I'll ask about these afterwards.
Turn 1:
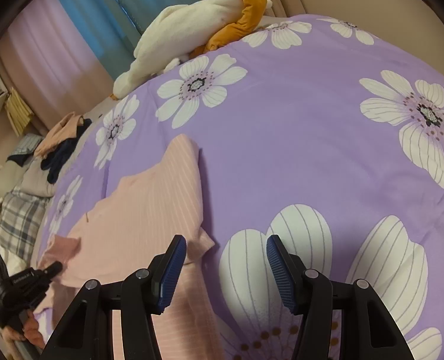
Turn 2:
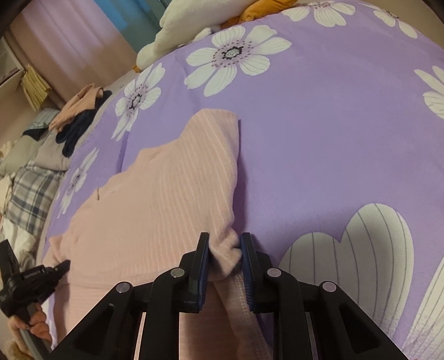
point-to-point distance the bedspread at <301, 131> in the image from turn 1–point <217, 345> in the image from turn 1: 21.1cm
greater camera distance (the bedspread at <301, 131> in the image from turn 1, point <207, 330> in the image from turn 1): The bedspread at <301, 131> in the image from turn 1
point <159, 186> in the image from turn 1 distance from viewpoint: 20.3cm
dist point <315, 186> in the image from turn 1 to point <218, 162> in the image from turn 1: 11.1cm
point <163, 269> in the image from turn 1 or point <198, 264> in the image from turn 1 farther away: Point <198, 264> in the image from turn 1
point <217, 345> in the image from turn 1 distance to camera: 8.2cm
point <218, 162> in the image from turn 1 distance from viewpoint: 20.9cm
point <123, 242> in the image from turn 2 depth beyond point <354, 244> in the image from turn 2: 8.2cm
